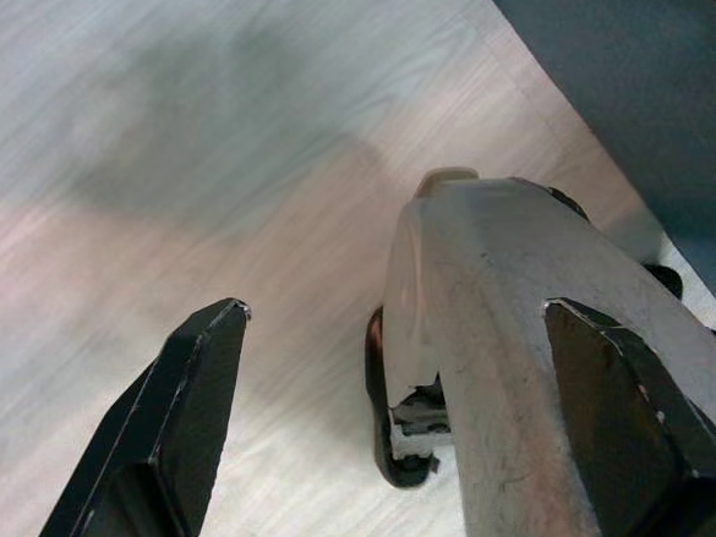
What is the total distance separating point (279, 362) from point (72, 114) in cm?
30.8

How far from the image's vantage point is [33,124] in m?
0.465

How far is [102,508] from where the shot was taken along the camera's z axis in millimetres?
64

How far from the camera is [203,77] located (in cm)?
47.8

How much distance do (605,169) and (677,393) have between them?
0.503 metres

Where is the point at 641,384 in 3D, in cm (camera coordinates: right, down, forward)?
(4.4, 1.8, 7.6)

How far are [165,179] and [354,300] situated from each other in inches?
8.61

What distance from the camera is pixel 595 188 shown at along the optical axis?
516 mm

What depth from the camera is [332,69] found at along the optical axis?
0.488 metres

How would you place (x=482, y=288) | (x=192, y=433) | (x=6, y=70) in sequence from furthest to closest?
(x=6, y=70), (x=482, y=288), (x=192, y=433)

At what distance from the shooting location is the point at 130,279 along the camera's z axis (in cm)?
48.3

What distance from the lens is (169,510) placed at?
2.88 inches

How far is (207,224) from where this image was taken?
0.486 m

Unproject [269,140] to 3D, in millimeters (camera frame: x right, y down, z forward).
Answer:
(-86, -126, 487)

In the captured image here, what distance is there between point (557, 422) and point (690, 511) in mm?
38

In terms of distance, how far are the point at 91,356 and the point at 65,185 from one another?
0.546ft

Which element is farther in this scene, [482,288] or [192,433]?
[482,288]

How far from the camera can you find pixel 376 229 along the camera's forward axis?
50.1 centimetres

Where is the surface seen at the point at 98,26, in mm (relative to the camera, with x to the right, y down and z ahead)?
(-245, -229, 466)

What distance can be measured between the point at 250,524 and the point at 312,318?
0.713 ft

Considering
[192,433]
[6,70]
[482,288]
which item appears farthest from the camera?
[6,70]

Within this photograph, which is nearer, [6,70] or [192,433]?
[192,433]

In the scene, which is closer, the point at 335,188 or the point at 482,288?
the point at 482,288
